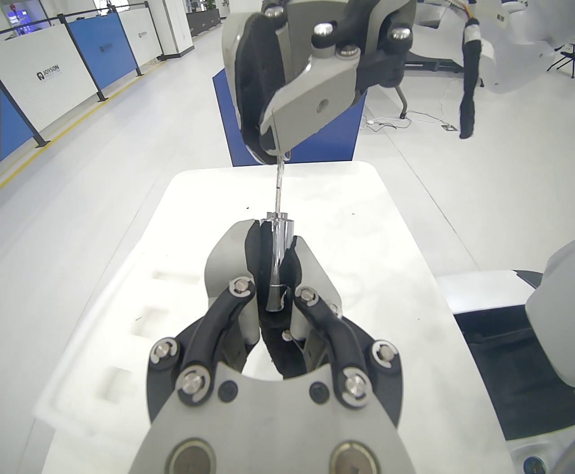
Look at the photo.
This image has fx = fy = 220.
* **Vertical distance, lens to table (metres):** 0.350
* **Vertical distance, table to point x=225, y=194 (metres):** 0.000
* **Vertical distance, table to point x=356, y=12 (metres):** 0.346
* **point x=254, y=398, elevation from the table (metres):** 0.280
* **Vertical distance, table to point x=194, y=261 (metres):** 0.030
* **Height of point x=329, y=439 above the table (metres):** 0.280
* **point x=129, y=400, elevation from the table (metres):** 0.031
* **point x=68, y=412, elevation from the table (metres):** 0.035
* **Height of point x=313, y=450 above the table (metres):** 0.281
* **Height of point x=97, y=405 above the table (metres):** 0.032
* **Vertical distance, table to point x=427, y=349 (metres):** 0.000
